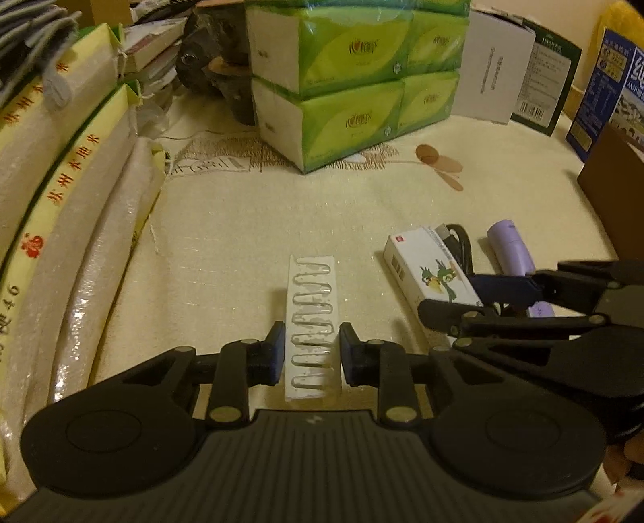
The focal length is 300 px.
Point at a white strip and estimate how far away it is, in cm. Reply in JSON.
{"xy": [311, 322], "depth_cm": 14.1}
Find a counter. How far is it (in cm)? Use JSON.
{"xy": [242, 250], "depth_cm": 23.4}
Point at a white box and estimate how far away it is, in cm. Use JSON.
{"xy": [431, 274], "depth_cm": 18.4}
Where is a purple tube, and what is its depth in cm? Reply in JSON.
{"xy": [511, 250], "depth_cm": 21.0}
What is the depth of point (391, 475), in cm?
4.2
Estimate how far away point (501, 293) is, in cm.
15.8
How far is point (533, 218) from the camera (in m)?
0.27
